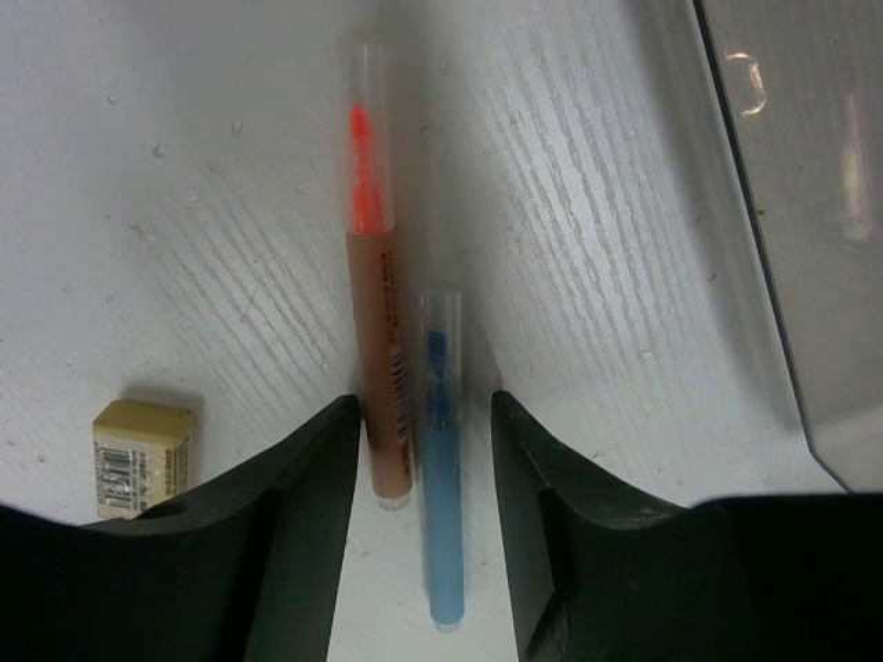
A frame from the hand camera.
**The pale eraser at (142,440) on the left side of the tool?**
Yes

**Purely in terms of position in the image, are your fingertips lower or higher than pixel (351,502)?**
Higher

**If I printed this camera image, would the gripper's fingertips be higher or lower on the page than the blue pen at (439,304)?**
Lower

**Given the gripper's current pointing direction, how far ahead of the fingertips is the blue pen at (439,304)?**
0.6 inches

